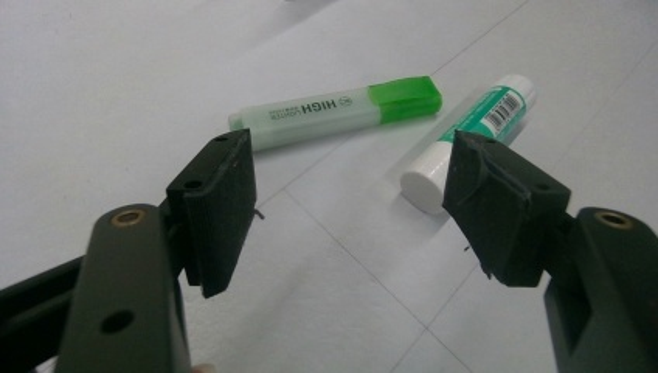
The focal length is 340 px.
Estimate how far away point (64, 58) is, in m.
0.214
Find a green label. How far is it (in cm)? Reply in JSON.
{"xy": [492, 114], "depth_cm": 17.1}
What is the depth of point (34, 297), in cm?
6.3
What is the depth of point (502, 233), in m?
0.085
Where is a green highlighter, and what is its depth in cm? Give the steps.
Position in the image: (334, 112)
Edges: (332, 93), (339, 132)
Apparent span = sqrt((339 - 332)**2 + (132 - 93)**2) = 40 px
Real span ~ 2.2 cm
Distance = focal length * real span / apparent span = 340 * 2.2 / 40 = 18.7 cm
